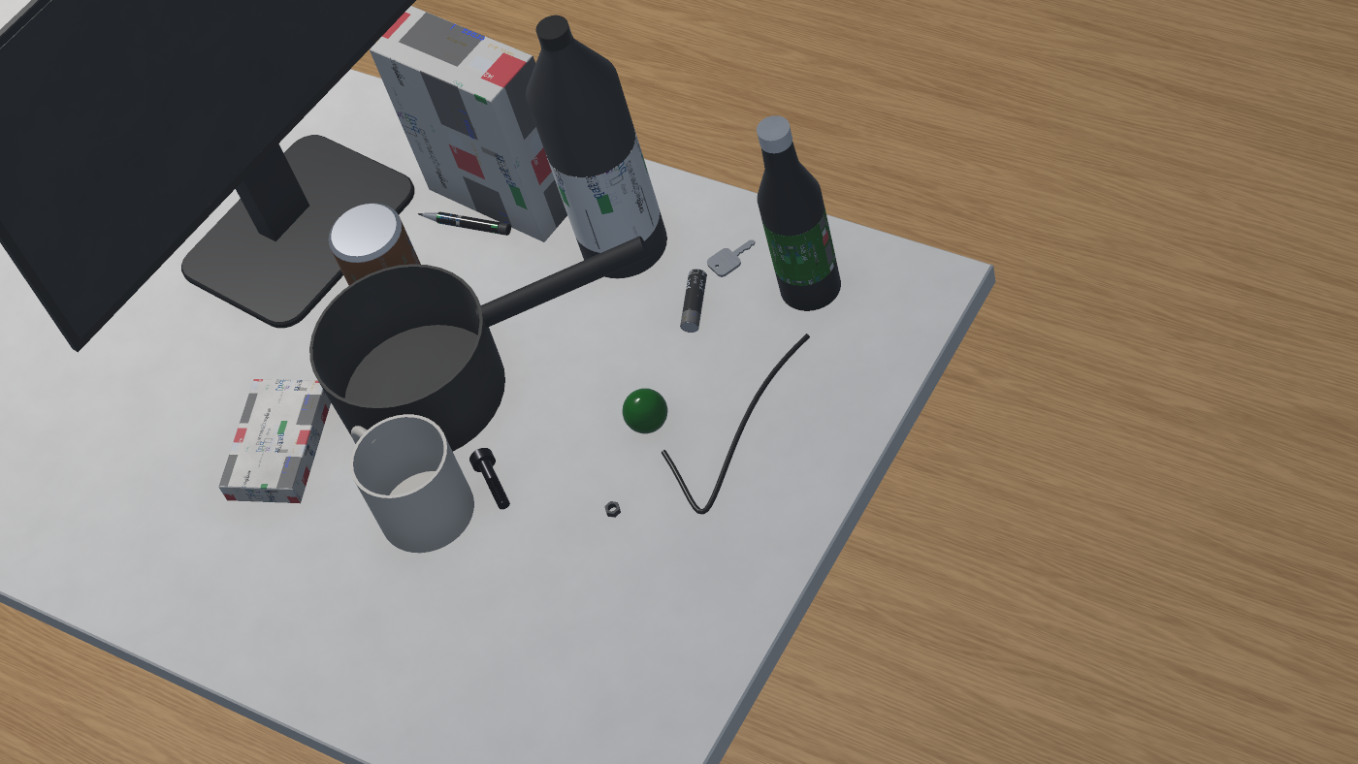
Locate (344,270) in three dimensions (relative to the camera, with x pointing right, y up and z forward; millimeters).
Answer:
(-327, 109, 2239)

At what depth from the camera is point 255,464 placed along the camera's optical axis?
7.199 ft

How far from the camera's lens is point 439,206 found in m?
2.381

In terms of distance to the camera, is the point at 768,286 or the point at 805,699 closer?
the point at 768,286

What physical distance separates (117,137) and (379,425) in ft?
1.193

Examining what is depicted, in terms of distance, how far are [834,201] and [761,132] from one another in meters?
1.080

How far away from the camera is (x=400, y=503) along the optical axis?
2.061m

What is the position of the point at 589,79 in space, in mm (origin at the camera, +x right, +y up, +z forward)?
(-82, 275, 2082)

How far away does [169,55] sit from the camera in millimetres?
2137

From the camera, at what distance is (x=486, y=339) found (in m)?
2.163

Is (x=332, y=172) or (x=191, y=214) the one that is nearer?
(x=191, y=214)

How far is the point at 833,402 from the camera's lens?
84.19 inches

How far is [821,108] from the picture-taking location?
10.552 feet

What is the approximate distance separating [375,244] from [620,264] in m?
0.252

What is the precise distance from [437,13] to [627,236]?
135.9cm

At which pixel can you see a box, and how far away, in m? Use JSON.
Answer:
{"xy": [469, 119], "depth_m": 2.211}

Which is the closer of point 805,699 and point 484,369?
point 484,369

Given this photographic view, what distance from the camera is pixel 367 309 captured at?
2.242 meters
